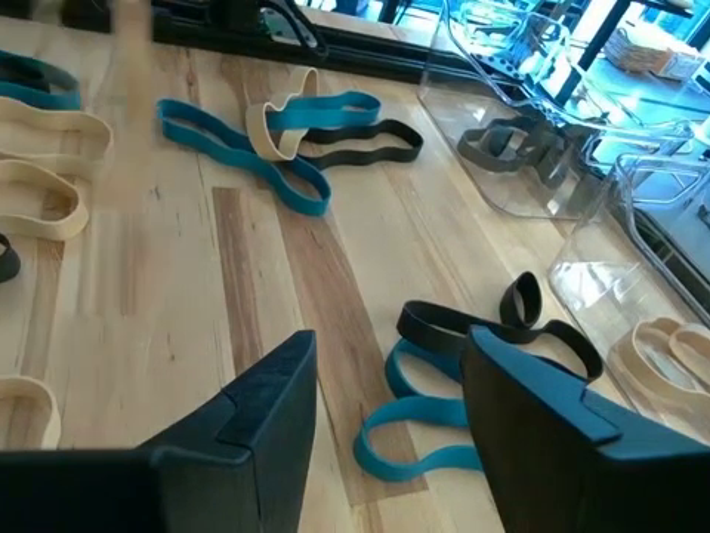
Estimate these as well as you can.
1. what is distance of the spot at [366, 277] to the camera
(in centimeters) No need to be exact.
33
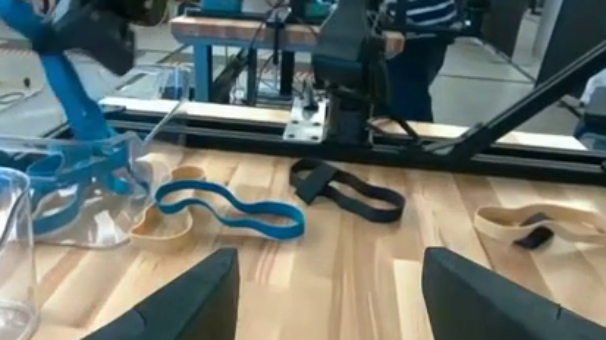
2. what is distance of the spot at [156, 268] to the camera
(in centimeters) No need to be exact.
39
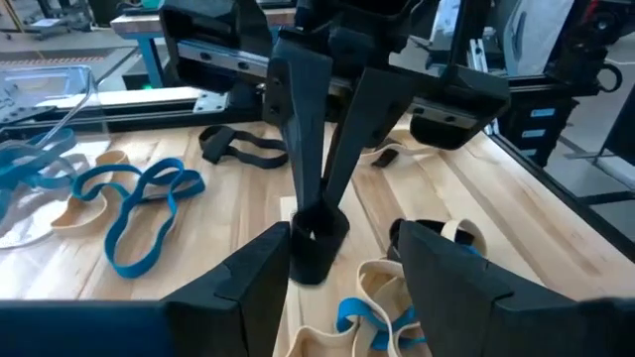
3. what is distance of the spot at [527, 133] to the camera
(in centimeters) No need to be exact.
61
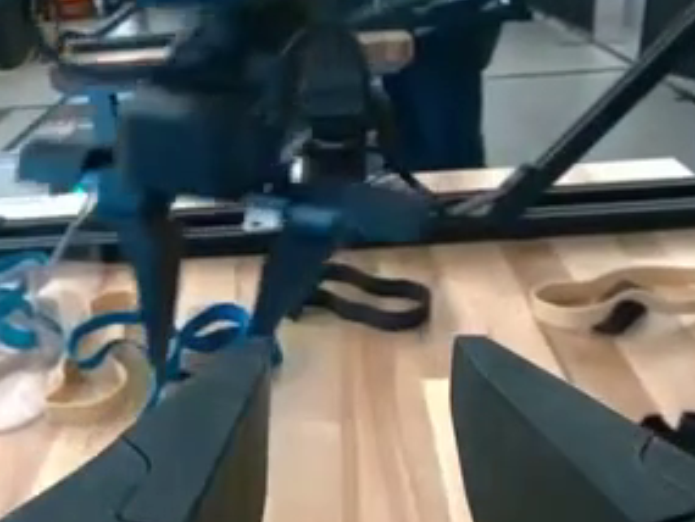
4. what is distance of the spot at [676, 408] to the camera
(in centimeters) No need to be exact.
47
